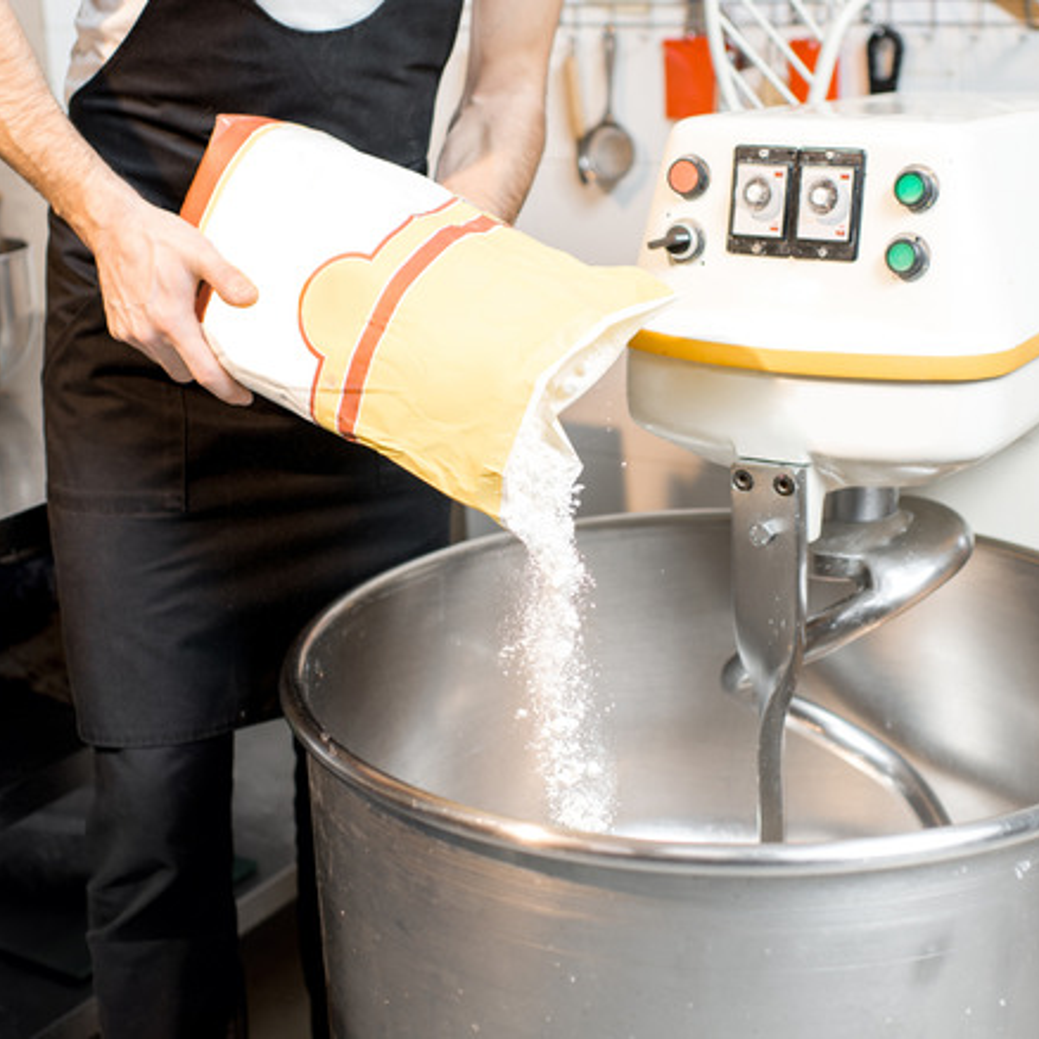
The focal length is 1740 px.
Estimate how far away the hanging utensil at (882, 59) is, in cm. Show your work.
Endpoints: (884, 25), (884, 93)
Actual size ≈ 7.1 cm
Apparent size = 93 - 25 = 68 px
Depth = focal length · actual size / apparent size = 1740 · 7.1 / 68 = 181.7 cm
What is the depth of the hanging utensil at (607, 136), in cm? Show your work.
Endpoints: (607, 26), (607, 193)
Actual size ≈ 19.4 cm
Apparent size = 193 - 26 = 167 px
Depth = focal length · actual size / apparent size = 1740 · 19.4 / 167 = 202.1 cm
